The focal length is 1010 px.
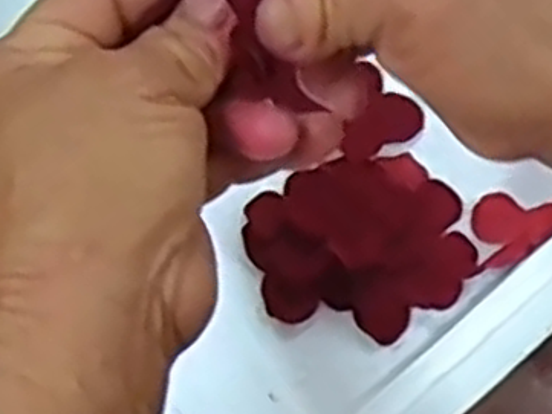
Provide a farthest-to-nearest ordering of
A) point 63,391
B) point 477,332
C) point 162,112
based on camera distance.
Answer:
1. point 477,332
2. point 162,112
3. point 63,391

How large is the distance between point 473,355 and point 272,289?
9.1 cm

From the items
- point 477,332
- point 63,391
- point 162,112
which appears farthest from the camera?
point 477,332

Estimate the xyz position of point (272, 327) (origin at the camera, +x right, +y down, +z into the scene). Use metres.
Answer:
(-0.001, 0.053, 0.448)

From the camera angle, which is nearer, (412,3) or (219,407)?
(412,3)

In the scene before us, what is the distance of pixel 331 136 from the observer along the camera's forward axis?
0.291 m

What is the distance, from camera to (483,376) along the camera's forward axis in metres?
0.404

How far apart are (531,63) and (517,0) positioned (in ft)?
0.050

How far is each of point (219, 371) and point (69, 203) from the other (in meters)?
0.224

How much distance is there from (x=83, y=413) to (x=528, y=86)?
0.127 meters

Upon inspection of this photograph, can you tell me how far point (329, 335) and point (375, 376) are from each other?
0.086 feet

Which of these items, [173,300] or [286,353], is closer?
[173,300]

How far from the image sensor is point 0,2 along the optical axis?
492mm

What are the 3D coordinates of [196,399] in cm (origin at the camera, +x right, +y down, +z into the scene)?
(-3.4, 8.2, 43.7)

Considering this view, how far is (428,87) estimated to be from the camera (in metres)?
0.256

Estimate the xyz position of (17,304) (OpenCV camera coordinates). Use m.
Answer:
(-0.056, 0.021, 0.221)

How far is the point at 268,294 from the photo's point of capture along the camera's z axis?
1.483 feet

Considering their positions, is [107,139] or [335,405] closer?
[107,139]

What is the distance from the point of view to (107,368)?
0.223 m

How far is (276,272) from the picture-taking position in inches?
17.65

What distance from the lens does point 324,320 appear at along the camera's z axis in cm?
45.3

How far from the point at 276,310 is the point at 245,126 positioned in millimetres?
186

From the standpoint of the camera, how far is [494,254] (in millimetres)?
468
